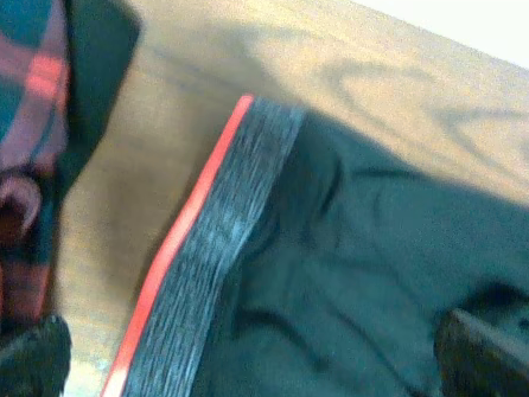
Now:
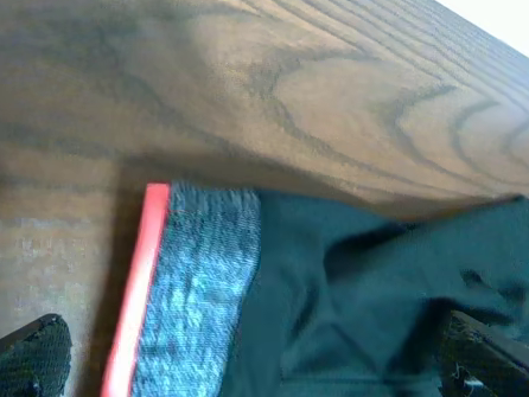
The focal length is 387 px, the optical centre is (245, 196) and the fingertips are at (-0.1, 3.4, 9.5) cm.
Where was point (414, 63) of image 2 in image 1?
[476, 89]
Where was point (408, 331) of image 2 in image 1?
[457, 300]
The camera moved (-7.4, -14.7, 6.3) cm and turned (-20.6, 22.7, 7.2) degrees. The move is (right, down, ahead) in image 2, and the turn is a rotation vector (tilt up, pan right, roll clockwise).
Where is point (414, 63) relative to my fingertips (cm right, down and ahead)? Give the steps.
In image 1: (476, 89)
Lens distortion: small
Without the rotation = (476, 89) rotated by (20.6, -22.7, -7.2) degrees = (299, -78)
Shift in y = -78 - 63 = -141 px
Pixels from centre = -78 - 196 = -274 px
Depth = (focal length · move down - pixels from centre · move ahead) / shift = (387 · (-14.7) - (-274) · 6.3) / (-141) = (-5688.9 - (-1726.2)) / (-141) = -3962.7 / (-141) = 28.1 cm
Right of the camera ≈ 12.4 cm
Down from the camera ≈ -9.8 cm
Offset = (right, down, depth) - fingertips = (12.4, -9.8, 28.1) - (-0.1, 3.4, 9.5) = (12.5, -13.2, 18.6) cm
Would closing now pinch that exact spot? no
